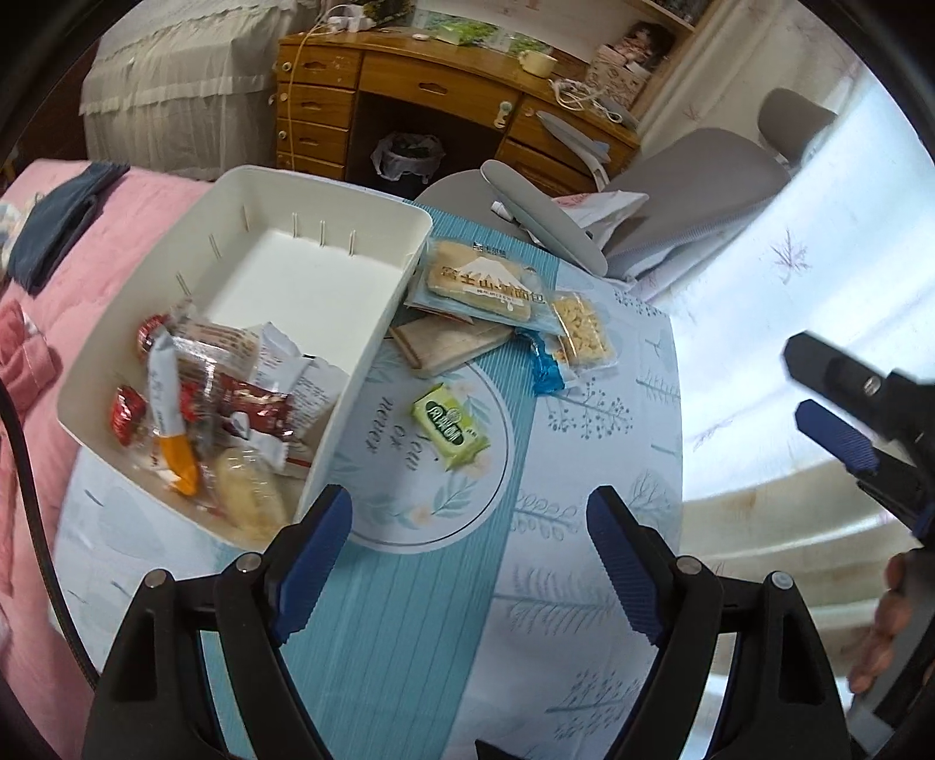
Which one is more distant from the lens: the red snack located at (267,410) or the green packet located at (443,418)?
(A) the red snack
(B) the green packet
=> B
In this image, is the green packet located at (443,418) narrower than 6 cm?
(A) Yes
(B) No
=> A
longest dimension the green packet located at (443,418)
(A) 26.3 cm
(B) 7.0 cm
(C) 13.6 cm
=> B
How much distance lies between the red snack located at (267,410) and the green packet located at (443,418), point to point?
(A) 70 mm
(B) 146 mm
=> B
